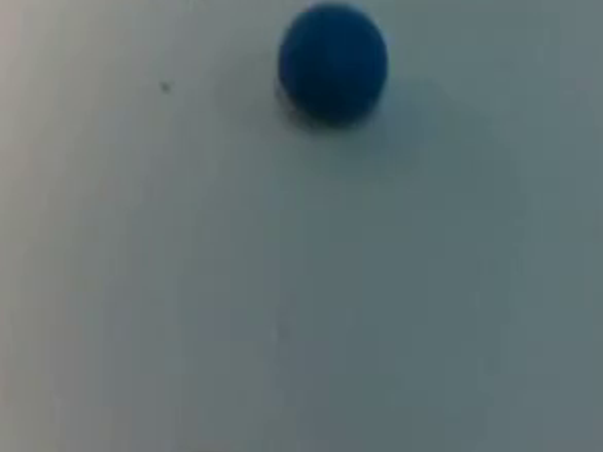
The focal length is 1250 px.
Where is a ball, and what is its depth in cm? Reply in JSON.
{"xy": [332, 64], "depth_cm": 44.1}
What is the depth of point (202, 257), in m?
0.444
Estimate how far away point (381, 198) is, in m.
0.449
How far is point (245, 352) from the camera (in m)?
0.423
